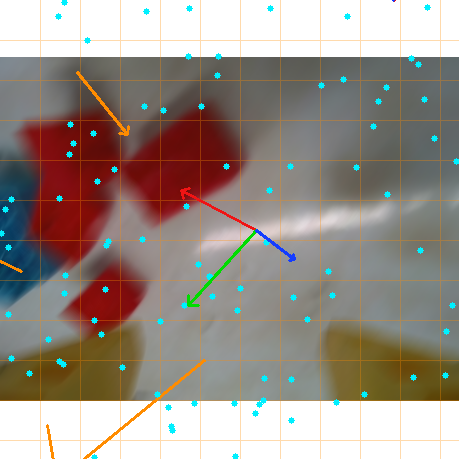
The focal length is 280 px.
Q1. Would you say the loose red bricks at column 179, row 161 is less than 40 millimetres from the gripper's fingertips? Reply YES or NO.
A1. NO

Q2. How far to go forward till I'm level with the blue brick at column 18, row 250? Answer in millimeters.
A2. 87 millimetres

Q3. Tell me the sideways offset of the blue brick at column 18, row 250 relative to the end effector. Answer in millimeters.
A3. left: 135 millimetres

